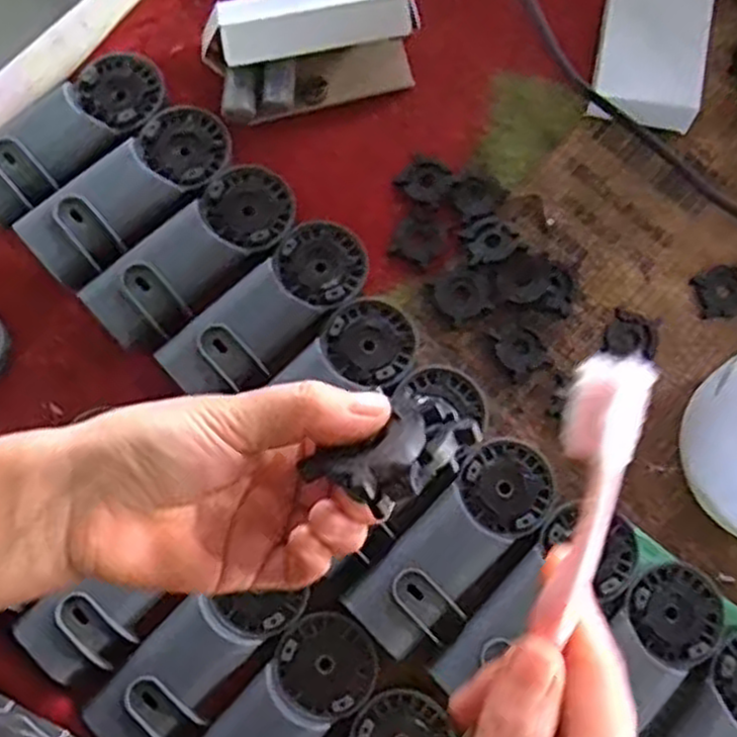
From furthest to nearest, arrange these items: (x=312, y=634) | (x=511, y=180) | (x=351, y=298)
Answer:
1. (x=511, y=180)
2. (x=351, y=298)
3. (x=312, y=634)

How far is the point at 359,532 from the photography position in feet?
0.93

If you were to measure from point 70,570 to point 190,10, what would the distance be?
496 mm

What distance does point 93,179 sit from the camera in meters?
0.55

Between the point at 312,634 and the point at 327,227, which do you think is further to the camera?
the point at 327,227

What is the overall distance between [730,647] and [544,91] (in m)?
0.42

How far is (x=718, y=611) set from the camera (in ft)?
1.64

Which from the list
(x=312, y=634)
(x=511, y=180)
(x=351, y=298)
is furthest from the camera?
(x=511, y=180)

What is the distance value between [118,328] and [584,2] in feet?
1.45

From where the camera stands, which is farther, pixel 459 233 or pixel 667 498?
pixel 459 233

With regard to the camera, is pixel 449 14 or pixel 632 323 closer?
pixel 632 323

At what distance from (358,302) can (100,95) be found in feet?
0.82

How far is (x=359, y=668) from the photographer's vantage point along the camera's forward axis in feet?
1.59

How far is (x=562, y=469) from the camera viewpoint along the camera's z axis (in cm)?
54.2

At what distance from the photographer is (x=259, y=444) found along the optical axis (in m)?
0.25

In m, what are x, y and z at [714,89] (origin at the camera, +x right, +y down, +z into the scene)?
(0.265, -0.213, 0.608)

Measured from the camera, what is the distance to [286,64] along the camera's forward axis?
58.4cm

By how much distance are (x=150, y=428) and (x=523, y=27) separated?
50.8cm

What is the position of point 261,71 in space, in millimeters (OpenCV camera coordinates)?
(-80, -222, 589)

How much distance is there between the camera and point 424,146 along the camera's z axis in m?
0.61

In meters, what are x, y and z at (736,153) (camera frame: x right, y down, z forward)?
(0.276, -0.161, 0.593)

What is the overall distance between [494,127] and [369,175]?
106mm

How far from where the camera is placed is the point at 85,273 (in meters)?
0.54
